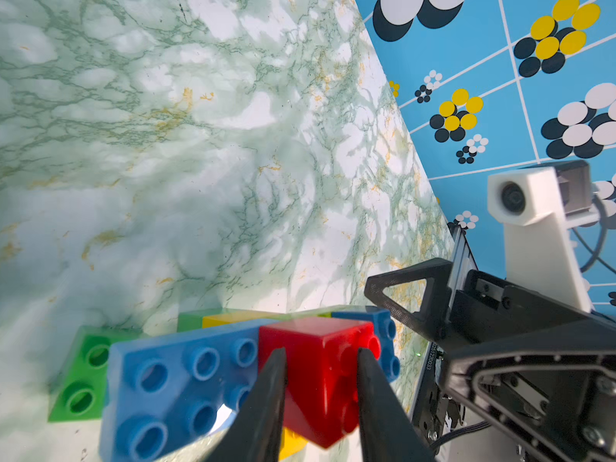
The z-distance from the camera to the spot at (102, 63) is 7 in.
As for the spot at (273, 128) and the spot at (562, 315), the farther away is the spot at (273, 128).
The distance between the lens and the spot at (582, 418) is 4 in.
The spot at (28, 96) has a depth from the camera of 6 in.
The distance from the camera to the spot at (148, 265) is 7 in.
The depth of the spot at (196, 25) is 8 in.
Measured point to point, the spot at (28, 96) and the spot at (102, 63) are 2 in apart.
